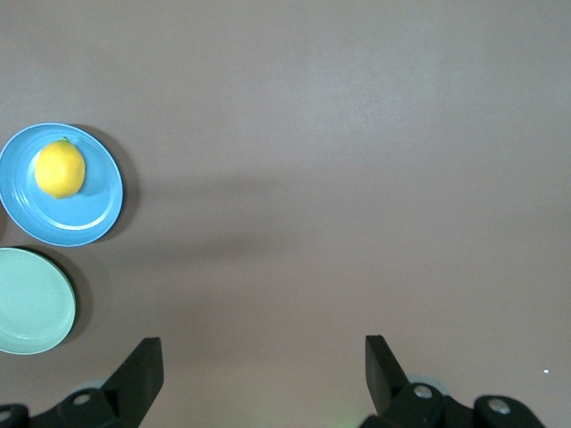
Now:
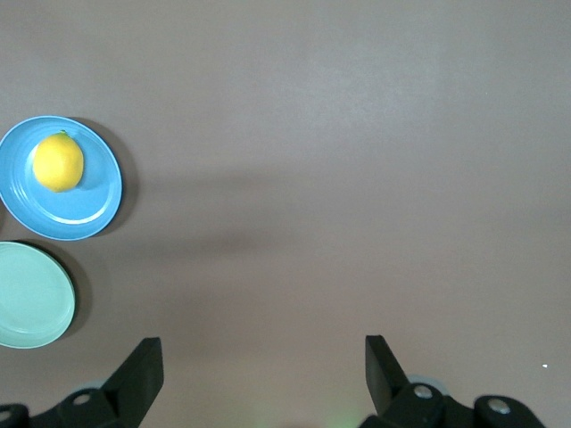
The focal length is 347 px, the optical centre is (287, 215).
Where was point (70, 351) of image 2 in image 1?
[70, 357]
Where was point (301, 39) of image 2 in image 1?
[300, 47]
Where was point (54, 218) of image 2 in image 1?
[56, 225]
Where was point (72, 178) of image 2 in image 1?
[74, 185]
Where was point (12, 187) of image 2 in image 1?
[14, 194]
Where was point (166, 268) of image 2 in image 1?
[167, 274]
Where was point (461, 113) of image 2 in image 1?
[459, 119]
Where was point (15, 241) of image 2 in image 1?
[16, 247]
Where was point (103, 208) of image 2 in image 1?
[105, 213]
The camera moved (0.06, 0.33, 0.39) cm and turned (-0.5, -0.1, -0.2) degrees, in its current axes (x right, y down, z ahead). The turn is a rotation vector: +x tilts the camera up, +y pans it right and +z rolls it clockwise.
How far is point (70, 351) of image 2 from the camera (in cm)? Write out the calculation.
Match in image 1: (70, 357)
Lens distortion: small
Corrected for the turn = (70, 357) rotated by (0.5, 0.1, 0.2) degrees = (71, 353)
Parallax in y = 353 − 351 = 2 px, too small to triangulate
Depth by eye ≈ 63.4 cm
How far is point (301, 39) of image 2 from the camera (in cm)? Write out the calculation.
Match in image 1: (300, 47)
Lens distortion: small
Corrected for the turn = (300, 47) rotated by (0.5, 0.1, 0.2) degrees = (301, 43)
Parallax in y = 43 − 39 = 4 px, too small to triangulate
Depth by eye ≈ 51.7 cm
